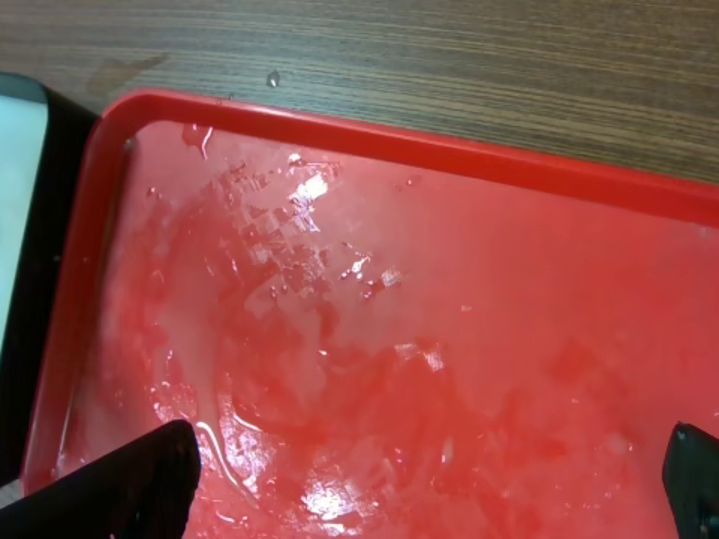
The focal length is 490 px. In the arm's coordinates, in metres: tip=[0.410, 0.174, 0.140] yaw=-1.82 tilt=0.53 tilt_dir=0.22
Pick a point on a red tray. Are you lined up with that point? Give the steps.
Red tray: at (433, 316)
Spot straight below the gripper: (509, 353)
Offset right in the image ≈ -0.038 m
Offset up in the image ≈ 0.017 m
Image right, in the arm's axes = (cos(yaw), sin(yaw)) = (cos(-1.82), sin(-1.82)) = (-0.247, -0.969)
Image up, in the arm's axes = (-sin(yaw), cos(yaw)) = (0.969, -0.247)
Move = offset right × image right + offset up × image up = -0.038 × (-0.247, -0.969) + 0.017 × (0.969, -0.247) = (0.026, 0.033) m
Target = tip + move = (0.410, 0.174) + (0.026, 0.033) = (0.436, 0.207) m
Distance to move = √(0.026² + 0.033²) = 0.042 m
Lined up (within 0.02 m)? 0.042 ≥ 0.02, so no
